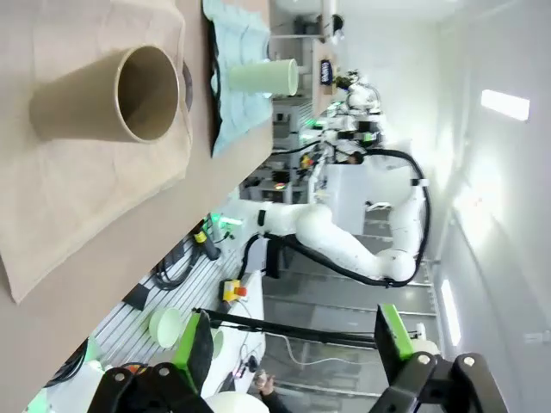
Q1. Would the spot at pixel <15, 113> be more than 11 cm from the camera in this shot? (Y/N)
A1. Y.

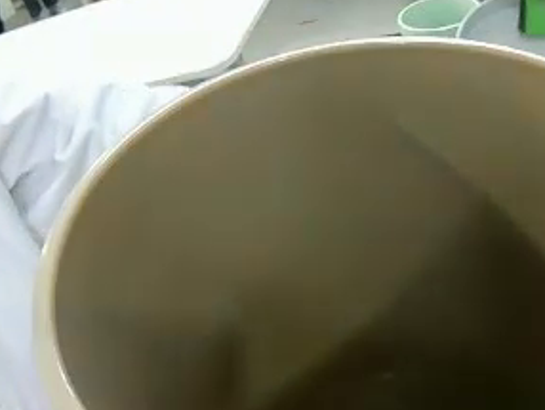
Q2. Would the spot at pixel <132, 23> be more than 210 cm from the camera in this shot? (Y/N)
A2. N.

